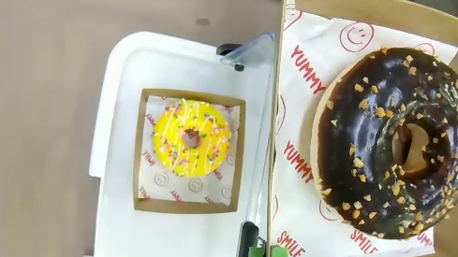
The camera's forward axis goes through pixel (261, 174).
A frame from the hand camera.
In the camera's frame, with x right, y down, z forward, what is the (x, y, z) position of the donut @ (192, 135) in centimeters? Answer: (-8.1, -4.9, 39.6)
